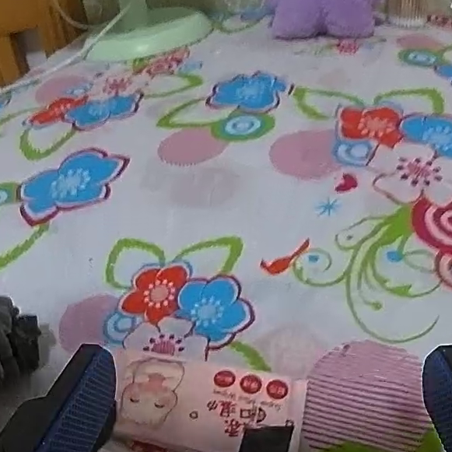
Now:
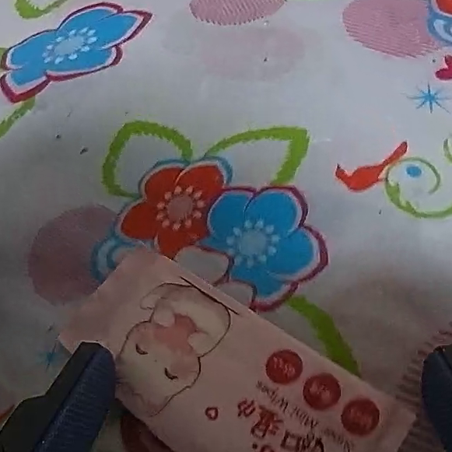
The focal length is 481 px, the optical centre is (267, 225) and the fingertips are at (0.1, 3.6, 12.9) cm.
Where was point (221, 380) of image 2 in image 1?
[190, 397]
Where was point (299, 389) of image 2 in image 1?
[238, 386]
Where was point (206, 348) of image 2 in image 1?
[174, 385]
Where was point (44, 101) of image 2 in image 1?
[56, 225]
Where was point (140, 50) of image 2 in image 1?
[124, 188]
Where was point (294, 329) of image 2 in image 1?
[231, 360]
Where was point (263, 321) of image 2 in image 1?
[207, 363]
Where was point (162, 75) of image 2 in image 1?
[142, 207]
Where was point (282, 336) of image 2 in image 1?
[221, 366]
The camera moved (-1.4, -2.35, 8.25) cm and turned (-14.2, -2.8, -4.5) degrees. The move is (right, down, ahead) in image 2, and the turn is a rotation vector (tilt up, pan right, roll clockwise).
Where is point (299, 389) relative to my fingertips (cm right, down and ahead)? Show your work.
In image 1: (238, 386)
Lens distortion: small
Without the rotation = (238, 386) rotated by (14.2, 2.8, 4.5) degrees = (255, 259)
Disparity in y = 259 − 389 = -130 px
Pixels from centre = 259 − 225 = 34 px
Depth = (focal length × move down − pixels from centre × move ahead) / disparity = (481 × (-2.35) − 34 × 8.25) / (-130) = (-1130.35 − 280.5) / (-130) = -1410.85 / (-130) = 10.9 cm
Right of the camera = (x − centre x) × depth / focal length = (299 − 267) × 10.9 / 481 = 0.7 cm
Down from the camera = (y − centre y) × depth / focal length = (389 − 225) × 10.9 / 481 = 3.7 cm
Offset = (right, down, depth) − fingertips = (0.7, 3.7, 10.9) − (0.1, 3.6, 12.9) = (0.6, 0.1, -2.0) cm
Between the fingers? yes
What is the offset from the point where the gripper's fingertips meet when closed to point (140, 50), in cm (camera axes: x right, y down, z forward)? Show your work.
In image 1: (124, 188)
Lens distortion: too large to triangulate
Depth by eye ≈ 22.0 cm
Right of the camera ≈ -6.3 cm
Down from the camera ≈ -8.6 cm
Offset = (right, down, depth) − fingertips = (-6.3, -8.6, 22.0) − (0.1, 3.6, 12.9) = (-6.4, -12.2, 9.1) cm
Between the fingers? no
